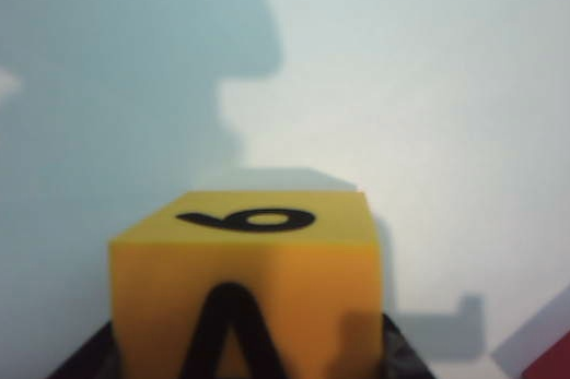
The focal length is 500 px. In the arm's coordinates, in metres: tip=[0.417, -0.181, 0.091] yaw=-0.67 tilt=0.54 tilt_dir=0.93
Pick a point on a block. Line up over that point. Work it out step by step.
Block: pixel (249, 291)
Going straight down, the gripper lands at: (252, 332)
Error right in the picture ≈ 0.001 m
Error up in the picture ≈ 0.010 m
Picture right, in the arm's axes = (cos(yaw), sin(yaw)) = (cos(-0.67), sin(-0.67)) = (0.784, -0.621)
Picture up, in the arm's axes = (-sin(yaw), cos(yaw)) = (0.621, 0.784)
Move = error right × picture right + error up × picture up = 0.001 × (0.784, -0.621) + 0.010 × (0.621, 0.784) = (0.007, 0.007) m
Target = tip + move = (0.417, -0.181) + (0.007, 0.007) = (0.424, -0.174) m
Distance to move = √(0.007² + 0.007²) = 0.010 m
Lined up before moving (within 0.02 m)? 0.010 < 0.02, so yes
